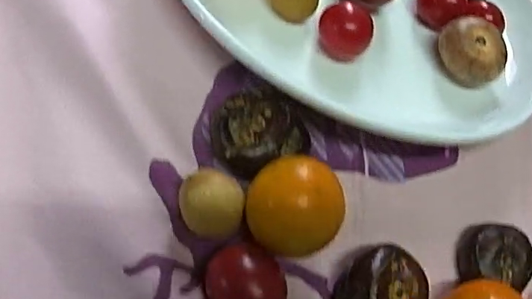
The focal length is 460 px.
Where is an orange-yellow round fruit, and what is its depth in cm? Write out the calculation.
Location: (295, 206)
Opposite edges: (258, 243), (332, 170)
Apparent size = sqrt((332 - 258)^2 + (243 - 170)^2) = 104 px
Actual size: about 3.9 cm
Depth = focal length * actual size / apparent size = 460 * 3.9 / 104 = 17.2 cm
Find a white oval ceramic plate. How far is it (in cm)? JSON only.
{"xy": [396, 99], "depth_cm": 23.2}
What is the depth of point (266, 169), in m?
0.176
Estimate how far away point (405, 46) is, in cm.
25.0
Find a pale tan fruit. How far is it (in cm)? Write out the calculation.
Location: (213, 203)
Opposite edges: (205, 237), (215, 169)
Apparent size = sqrt((215 - 205)^2 + (237 - 169)^2) = 69 px
Actual size: about 2.7 cm
Depth = focal length * actual size / apparent size = 460 * 2.7 / 69 = 18.0 cm
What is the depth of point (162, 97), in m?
0.209
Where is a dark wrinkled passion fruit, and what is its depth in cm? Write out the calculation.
Location: (260, 129)
Opposite edges: (212, 149), (299, 110)
Apparent size = sqrt((299 - 212)^2 + (149 - 110)^2) = 95 px
Actual size: about 4.1 cm
Depth = focal length * actual size / apparent size = 460 * 4.1 / 95 = 19.9 cm
